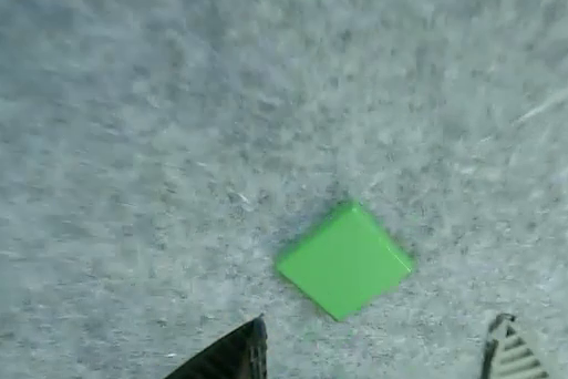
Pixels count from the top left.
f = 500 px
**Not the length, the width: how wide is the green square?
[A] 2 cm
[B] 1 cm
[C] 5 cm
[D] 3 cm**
D

